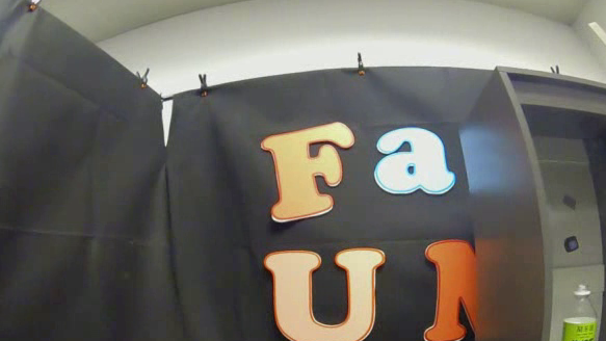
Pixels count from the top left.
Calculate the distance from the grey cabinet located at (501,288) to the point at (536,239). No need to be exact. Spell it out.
Nineteen centimetres

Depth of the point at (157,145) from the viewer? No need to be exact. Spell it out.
One hundred three centimetres

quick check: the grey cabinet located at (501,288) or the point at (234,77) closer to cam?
The grey cabinet located at (501,288)

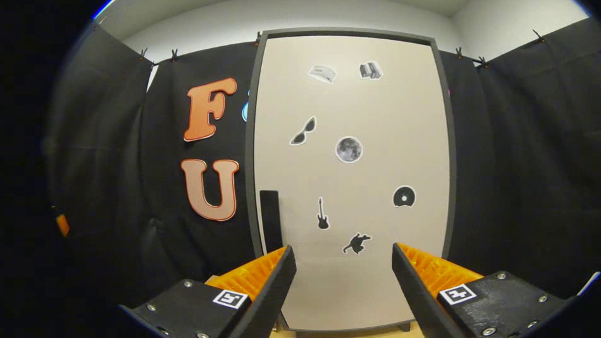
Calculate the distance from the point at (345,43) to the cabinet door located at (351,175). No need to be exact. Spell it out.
Thirty centimetres

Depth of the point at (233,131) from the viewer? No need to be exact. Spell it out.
Eighty-eight centimetres

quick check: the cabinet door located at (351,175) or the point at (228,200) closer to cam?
The cabinet door located at (351,175)

